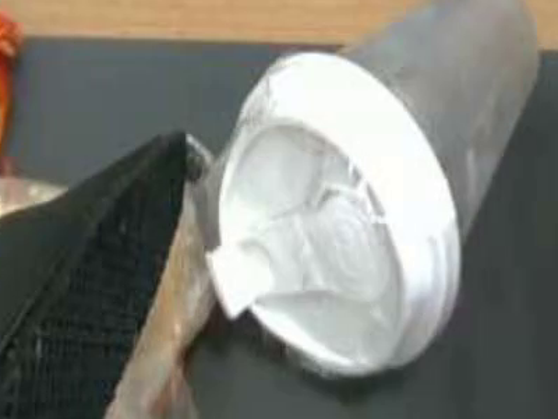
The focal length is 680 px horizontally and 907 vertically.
### Between pixel (533, 217) and pixel (166, 109), what's the distance in inches? Digits only.
7.5

### Camera-to-pixel (166, 109) range in inches? Digits only.
14.4

### Is pixel (235, 358) nearer to the camera than pixel (212, 32), or the other way round?
pixel (235, 358)

### Find the depth of pixel (533, 217). I need it in inches. Digits only.
11.5

### How far are pixel (474, 416) and pixel (235, 358) from each other in inches? Digits only.
3.6

### between pixel (519, 136) and pixel (401, 48) which is further from camera
pixel (519, 136)

### How far away from the viewer does pixel (474, 416) sit in inches? Digits only.
9.5

### distance from pixel (212, 32) to pixel (401, 48) in inches? Digits only.
7.3

